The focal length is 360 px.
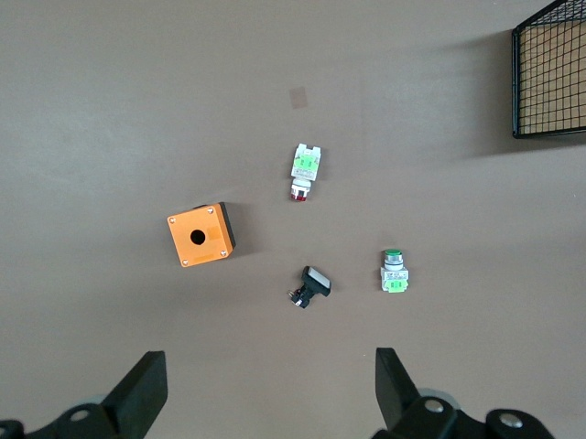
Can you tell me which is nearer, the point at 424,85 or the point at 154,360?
the point at 154,360

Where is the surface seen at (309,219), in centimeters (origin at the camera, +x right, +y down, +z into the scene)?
(2.2, -0.6, 56.3)

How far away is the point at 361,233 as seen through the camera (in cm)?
56.5

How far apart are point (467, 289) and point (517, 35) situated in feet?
1.272

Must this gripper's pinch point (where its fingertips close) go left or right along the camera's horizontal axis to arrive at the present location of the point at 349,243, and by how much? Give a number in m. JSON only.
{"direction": "right", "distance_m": 0.096}

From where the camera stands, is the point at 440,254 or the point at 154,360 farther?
the point at 440,254

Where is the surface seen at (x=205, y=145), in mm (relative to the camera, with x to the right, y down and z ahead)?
(-139, -120, 546)

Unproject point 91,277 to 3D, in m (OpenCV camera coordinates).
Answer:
(-0.340, 0.090, 0.586)

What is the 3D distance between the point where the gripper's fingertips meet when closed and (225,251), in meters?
0.356

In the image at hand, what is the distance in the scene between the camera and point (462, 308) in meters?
0.584

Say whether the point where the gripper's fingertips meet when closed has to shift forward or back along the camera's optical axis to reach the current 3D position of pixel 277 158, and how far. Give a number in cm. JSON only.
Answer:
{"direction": "forward", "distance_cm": 38.3}

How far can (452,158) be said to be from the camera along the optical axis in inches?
21.35

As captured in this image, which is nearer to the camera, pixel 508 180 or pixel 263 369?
pixel 508 180

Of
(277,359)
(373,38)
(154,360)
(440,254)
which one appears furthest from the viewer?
(277,359)

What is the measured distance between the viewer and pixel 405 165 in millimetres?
545

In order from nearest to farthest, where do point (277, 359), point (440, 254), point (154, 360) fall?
point (154, 360) → point (440, 254) → point (277, 359)

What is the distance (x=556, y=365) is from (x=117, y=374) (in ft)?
2.480

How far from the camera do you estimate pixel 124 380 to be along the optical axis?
0.407 feet

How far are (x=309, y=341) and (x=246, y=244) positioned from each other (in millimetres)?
196

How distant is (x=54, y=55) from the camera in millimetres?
526

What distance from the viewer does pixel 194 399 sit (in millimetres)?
622

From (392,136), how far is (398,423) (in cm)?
49.5

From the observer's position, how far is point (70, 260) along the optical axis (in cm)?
58.1

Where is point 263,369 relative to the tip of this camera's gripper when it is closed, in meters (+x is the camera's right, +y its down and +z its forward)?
(-0.046, 0.191, 0.446)

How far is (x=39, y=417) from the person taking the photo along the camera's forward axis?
0.632 metres

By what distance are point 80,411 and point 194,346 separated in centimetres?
53.5

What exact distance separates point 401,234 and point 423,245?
0.132 ft
